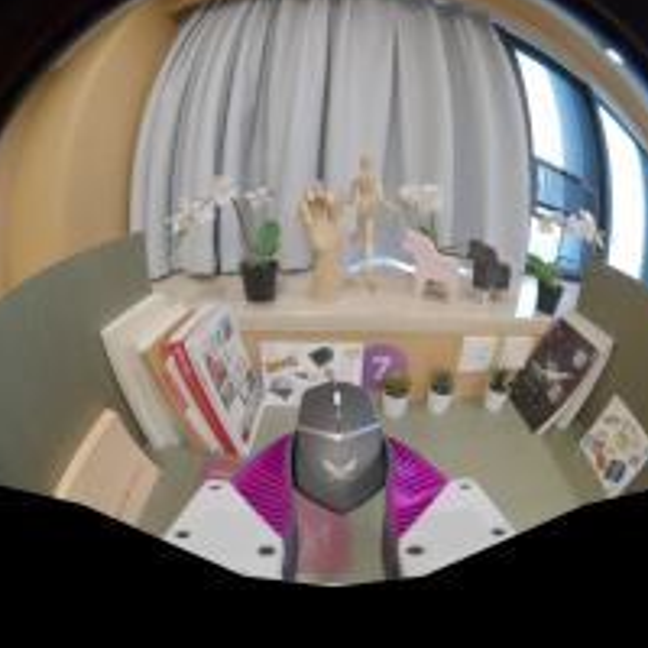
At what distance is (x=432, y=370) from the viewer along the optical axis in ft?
1.967

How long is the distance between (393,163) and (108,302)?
0.894 metres

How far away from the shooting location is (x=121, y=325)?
39.6cm

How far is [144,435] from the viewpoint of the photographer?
0.467 m

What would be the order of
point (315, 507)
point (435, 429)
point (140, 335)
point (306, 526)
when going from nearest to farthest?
point (306, 526) < point (315, 507) < point (140, 335) < point (435, 429)

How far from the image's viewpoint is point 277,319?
0.564 meters

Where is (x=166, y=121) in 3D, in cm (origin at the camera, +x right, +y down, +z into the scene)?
(-51.4, -65.4, 61.5)

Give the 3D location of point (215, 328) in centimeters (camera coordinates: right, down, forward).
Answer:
(-19.0, 0.8, 47.1)

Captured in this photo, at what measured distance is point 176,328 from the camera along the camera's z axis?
0.468 m

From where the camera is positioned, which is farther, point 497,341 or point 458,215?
point 458,215

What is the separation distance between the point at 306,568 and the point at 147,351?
403 mm

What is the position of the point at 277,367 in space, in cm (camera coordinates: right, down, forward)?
(-10.1, 9.3, 59.7)

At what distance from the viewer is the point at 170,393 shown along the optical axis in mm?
417

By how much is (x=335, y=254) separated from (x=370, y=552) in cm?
55.0

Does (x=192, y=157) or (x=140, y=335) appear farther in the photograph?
(x=192, y=157)

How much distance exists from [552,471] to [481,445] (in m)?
0.190

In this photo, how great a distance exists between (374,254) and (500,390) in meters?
0.628

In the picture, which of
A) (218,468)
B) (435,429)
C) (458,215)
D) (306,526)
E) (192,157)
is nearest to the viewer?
(306,526)

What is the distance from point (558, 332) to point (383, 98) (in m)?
0.865

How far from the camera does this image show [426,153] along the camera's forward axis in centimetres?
75.6

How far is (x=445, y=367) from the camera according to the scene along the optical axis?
0.596m

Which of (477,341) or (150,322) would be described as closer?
(150,322)

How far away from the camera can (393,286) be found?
728mm
